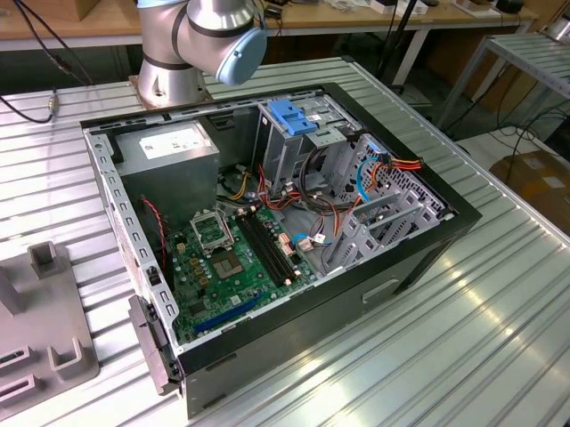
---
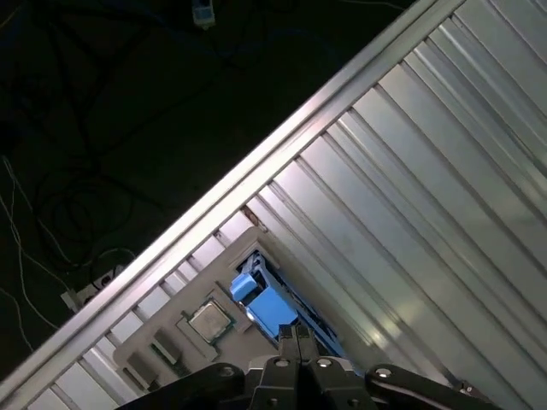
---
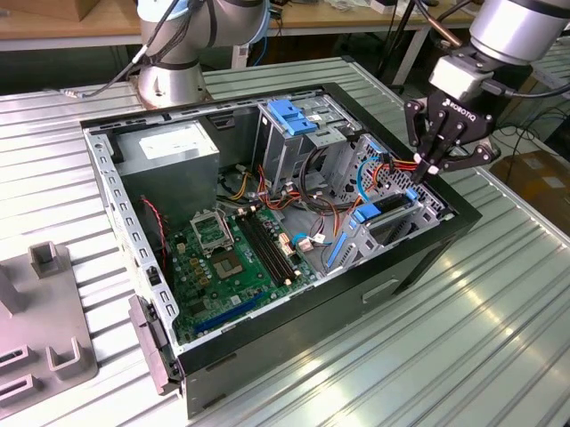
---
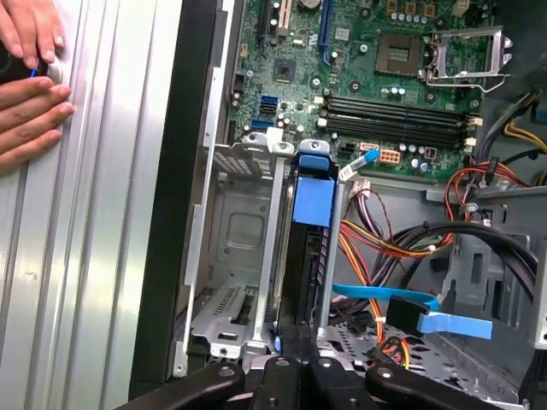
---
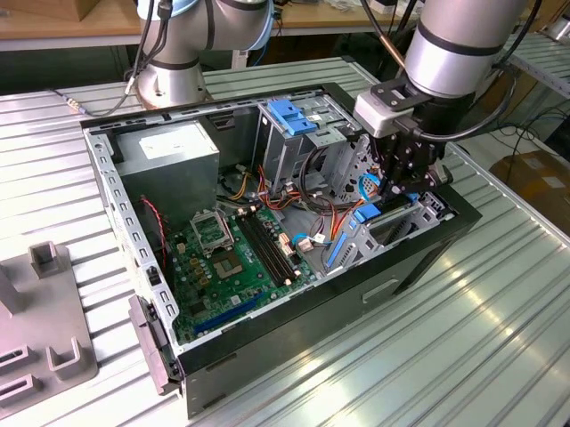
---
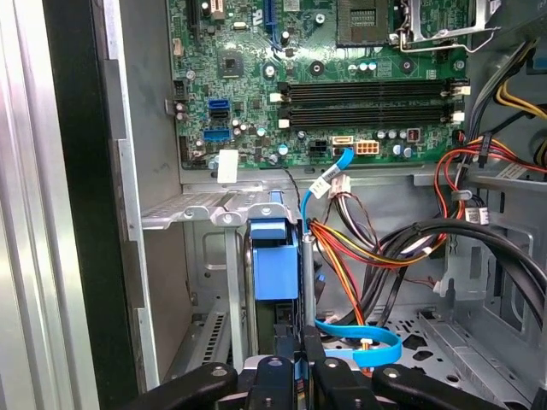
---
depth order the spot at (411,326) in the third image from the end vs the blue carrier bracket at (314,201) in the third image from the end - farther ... The blue carrier bracket at (314,201) in the third image from the end.
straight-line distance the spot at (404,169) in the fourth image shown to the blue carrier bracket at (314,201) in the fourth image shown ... 180mm.
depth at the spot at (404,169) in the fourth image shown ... 335mm.
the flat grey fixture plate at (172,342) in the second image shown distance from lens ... 346mm.
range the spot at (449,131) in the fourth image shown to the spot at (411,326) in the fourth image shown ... 251mm.
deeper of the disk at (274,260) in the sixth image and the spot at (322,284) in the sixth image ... The spot at (322,284) in the sixth image.
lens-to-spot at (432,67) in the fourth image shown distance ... 329mm.
